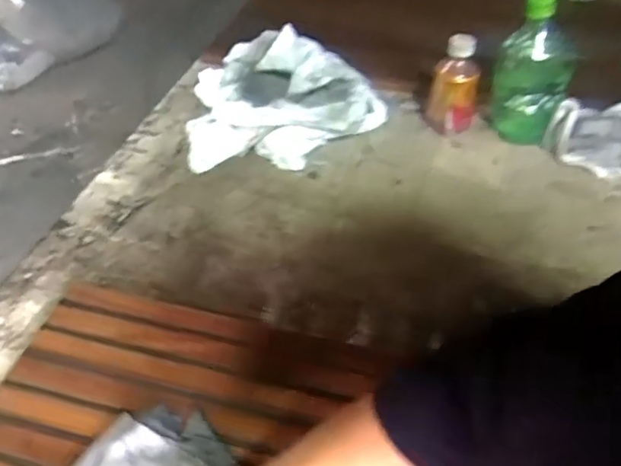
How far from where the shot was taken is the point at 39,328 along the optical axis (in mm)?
572

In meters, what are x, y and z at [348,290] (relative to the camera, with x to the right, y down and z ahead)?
(0.042, 0.063, 0.615)

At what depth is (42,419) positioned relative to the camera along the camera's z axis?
508 millimetres

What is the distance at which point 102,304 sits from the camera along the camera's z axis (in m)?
0.593

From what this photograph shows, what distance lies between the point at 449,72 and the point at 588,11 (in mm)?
416

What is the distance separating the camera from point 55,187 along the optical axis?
2.041 meters

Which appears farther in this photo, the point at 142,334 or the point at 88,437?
the point at 142,334

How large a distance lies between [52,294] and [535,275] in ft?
1.770

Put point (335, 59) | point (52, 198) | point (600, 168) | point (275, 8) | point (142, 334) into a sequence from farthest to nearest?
point (52, 198)
point (275, 8)
point (335, 59)
point (600, 168)
point (142, 334)

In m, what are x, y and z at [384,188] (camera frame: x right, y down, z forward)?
(0.100, -0.060, 0.751)

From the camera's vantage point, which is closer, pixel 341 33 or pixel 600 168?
pixel 600 168

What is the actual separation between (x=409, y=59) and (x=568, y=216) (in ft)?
1.489

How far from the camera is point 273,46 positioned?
0.837 metres

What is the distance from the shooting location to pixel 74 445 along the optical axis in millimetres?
490

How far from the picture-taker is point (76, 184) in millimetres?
2065

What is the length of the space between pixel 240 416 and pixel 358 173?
379mm

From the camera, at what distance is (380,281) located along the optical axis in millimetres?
622

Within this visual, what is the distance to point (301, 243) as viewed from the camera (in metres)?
0.666

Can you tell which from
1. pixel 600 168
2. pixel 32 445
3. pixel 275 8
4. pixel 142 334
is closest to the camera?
pixel 32 445

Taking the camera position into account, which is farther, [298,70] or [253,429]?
[298,70]

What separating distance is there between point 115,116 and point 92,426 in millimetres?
2001

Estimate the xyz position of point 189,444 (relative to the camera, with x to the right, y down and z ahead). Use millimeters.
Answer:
(-102, 178, 471)

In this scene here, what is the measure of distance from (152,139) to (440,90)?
41.9cm
